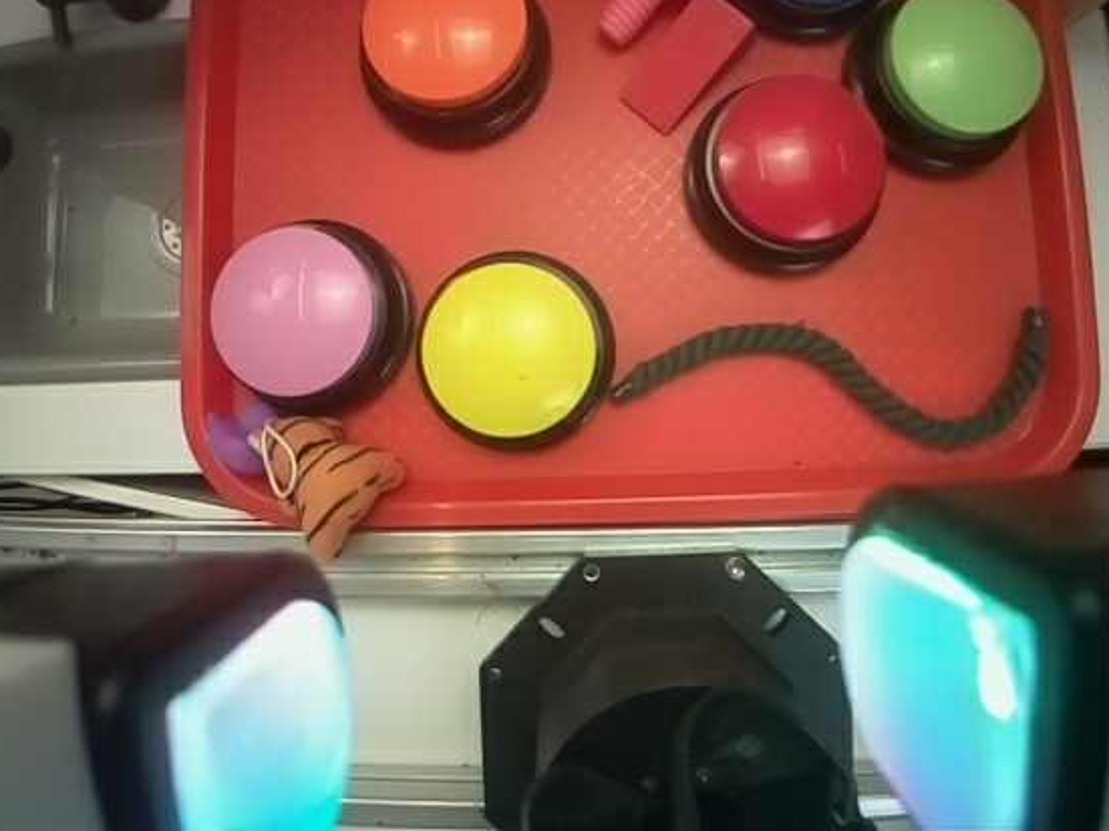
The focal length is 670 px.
> Estimate the camera's range to the green button located at column 965, row 63. Report lengths in millimeters.
274 millimetres.
> Hey, how wide's the red button located at column 798, row 159, in millimeters?
76 millimetres.
> the yellow button located at column 516, row 349, width
Report lengths in millimeters.
82 millimetres.
> If I drew a straight line from the yellow button located at column 516, row 349 to the red tray located at column 592, row 190, how long would it be, in millimeters?
88 millimetres.
> I want to know how far the red button located at column 798, row 159 is from the camera. Report lengths in millimeters.
271 millimetres.
